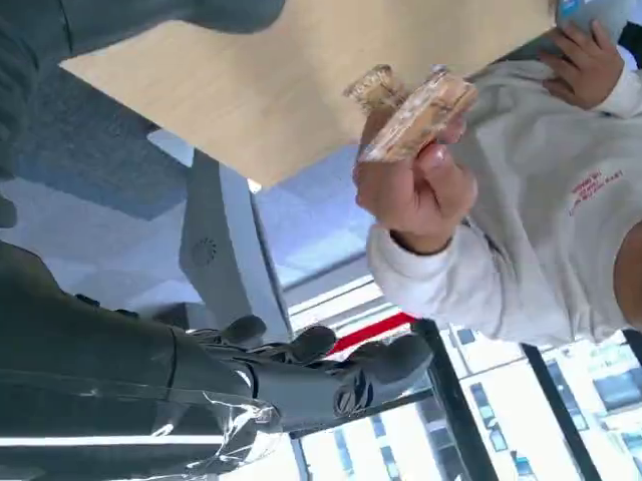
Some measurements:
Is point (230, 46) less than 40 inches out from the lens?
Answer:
Yes
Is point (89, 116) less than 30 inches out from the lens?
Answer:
No
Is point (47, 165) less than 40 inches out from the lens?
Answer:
No
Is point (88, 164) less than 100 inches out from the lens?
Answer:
Yes
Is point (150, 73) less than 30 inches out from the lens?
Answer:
Yes
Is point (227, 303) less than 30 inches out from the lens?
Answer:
No
